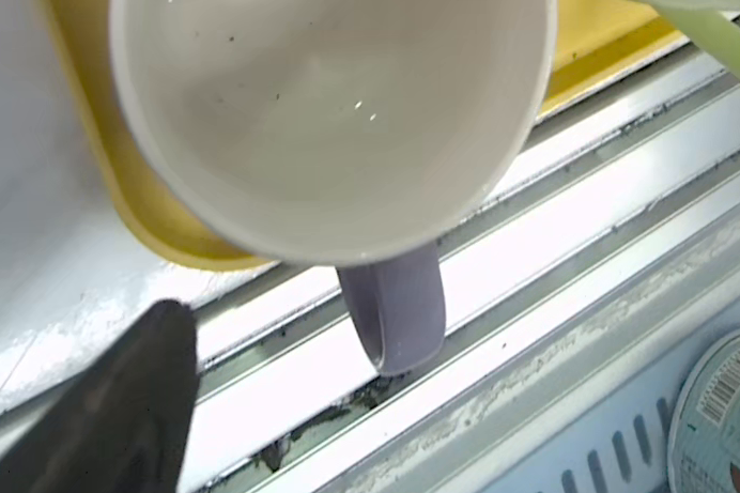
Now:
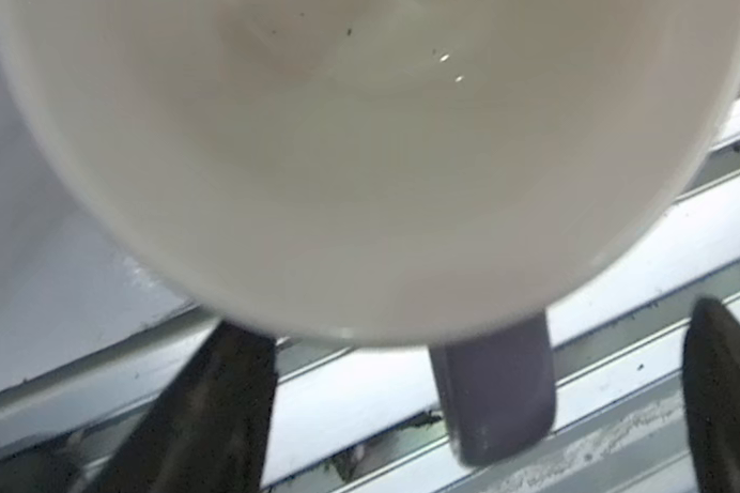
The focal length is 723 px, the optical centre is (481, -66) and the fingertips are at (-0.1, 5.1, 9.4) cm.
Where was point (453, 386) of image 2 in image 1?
[374, 312]
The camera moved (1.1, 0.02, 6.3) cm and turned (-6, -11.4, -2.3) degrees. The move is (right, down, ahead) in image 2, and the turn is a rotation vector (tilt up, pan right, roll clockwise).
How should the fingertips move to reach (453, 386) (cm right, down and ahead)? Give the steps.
Same point in image 1: (374, 312)
Lens distortion: small
With the camera's turn undone = (374, 312) rotated by (6, 11.4, 2.3) degrees = (508, 215)
Shift in y = 215 − 386 = -171 px
Pixels from centre = 215 − (-66) = 281 px
Depth = (focal length × move down − pixels from centre × move ahead) ÷ shift = (723 × 0.02 − 281 × 6.3) ÷ (-171) = (14.46 − 1770.3) ÷ (-171) = -1755.84 ÷ (-171) = 10.3 cm
Right of the camera ≈ -0.4 cm
Down from the camera ≈ 6.0 cm
Offset = (right, down, depth) − fingertips = (-0.4, 6.0, 10.3) − (-0.1, 5.1, 9.4) = (-0.3, 0.9, 0.9) cm
Between the fingers? maybe
